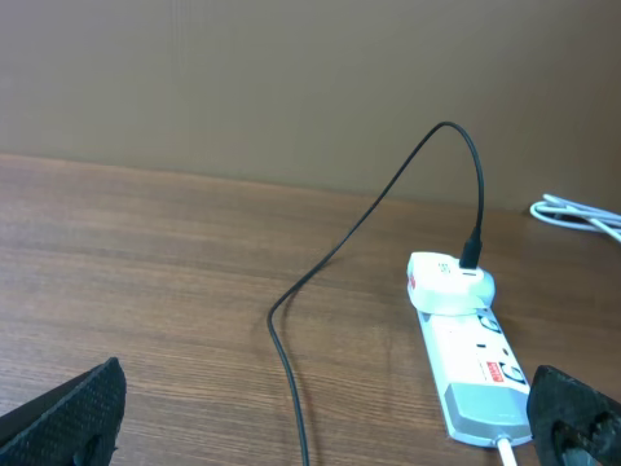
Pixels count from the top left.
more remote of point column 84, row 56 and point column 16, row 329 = Point column 84, row 56.
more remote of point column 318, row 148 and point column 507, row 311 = Point column 318, row 148.
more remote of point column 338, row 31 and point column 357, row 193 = Point column 357, row 193.
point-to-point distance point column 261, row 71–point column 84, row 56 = 23.3 centimeters.
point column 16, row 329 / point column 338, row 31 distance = 46.1 centimeters.
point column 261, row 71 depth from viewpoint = 55.2 centimeters.
